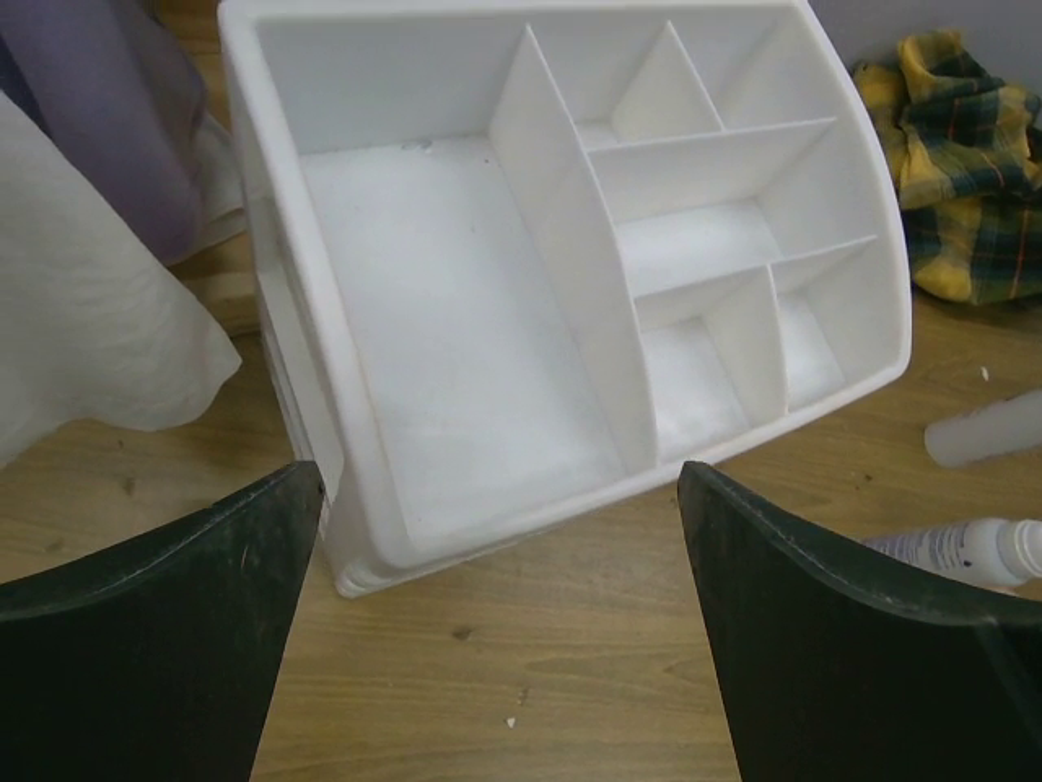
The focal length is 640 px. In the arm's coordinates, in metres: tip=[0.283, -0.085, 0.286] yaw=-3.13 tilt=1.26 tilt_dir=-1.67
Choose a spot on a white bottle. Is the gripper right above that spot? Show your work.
White bottle: at (985, 553)
Where the gripper would land: (438, 526)
Gap right in the image ≈ 0.357 m
Gap up in the image ≈ 0.014 m, ignoring height (the point only appears below the landing spot because of the viewpoint)
Image right, in the arm's axes = (cos(yaw), sin(yaw)) = (cos(-3.13), sin(-3.13)) = (-1.000, -0.012)
Image up, in the arm's axes = (-sin(yaw), cos(yaw)) = (0.012, -1.000)
Move = gap right × image right + gap up × image up = 0.357 × (-1.000, -0.012) + 0.014 × (0.012, -1.000) = (-0.357, -0.018) m
New position = tip + move = (0.283, -0.085) + (-0.357, -0.018) = (-0.074, -0.103) m
Length of the move = √((-0.357)² + (-0.018)²) = 0.357 m
Lined up (within 0.02 m)? 0.357 ≥ 0.02, so no
